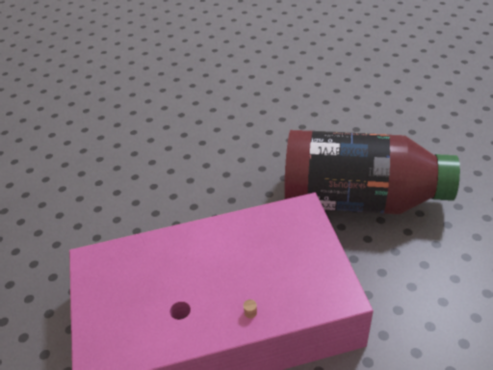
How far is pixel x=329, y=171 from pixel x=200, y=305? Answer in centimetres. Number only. 11.9
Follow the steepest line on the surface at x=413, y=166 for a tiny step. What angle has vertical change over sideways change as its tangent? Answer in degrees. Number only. 44
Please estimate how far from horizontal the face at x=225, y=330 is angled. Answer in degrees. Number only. 0
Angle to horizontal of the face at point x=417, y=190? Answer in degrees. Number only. 75
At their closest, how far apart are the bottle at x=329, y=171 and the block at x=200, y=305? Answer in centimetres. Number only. 0.5
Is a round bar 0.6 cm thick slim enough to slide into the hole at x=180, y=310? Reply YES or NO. YES
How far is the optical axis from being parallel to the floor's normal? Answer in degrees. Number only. 45
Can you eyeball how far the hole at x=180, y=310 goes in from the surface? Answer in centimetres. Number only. 1.5
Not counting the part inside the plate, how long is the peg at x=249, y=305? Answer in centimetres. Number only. 0.7
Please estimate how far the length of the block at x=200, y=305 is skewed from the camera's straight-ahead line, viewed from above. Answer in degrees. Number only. 79
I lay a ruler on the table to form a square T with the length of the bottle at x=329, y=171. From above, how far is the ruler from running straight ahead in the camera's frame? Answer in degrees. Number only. 9
